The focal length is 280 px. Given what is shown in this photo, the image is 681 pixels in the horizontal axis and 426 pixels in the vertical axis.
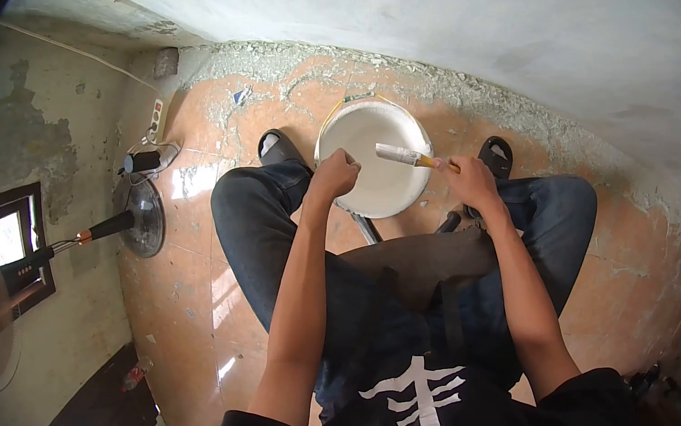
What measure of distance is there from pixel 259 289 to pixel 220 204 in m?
0.137

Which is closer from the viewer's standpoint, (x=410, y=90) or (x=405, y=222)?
(x=410, y=90)

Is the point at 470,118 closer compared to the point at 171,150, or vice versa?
the point at 470,118

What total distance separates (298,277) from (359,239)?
594mm

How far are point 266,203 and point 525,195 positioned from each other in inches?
19.24

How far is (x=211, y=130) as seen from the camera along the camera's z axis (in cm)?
93.1

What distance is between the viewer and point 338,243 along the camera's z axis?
952mm

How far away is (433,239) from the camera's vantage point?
0.463m

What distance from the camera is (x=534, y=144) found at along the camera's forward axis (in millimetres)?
780

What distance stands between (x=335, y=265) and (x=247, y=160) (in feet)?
2.101

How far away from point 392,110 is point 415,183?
0.640 ft

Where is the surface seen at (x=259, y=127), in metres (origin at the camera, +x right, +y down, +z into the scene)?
(-0.282, -0.290, 0.900)

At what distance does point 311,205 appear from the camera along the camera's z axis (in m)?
0.385

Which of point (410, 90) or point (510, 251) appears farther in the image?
point (410, 90)

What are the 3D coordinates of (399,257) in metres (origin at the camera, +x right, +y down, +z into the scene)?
(0.100, 0.075, 0.469)

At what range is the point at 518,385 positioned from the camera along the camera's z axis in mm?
369

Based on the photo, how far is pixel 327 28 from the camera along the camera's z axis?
66.7cm

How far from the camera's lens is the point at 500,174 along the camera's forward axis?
76.7 cm

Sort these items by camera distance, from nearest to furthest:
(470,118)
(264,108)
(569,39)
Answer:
(569,39), (470,118), (264,108)

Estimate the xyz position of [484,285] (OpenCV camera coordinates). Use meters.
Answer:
(0.230, 0.115, 0.397)

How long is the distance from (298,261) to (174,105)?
3.224ft

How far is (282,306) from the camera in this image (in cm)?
33.8

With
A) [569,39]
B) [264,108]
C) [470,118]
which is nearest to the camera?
[569,39]
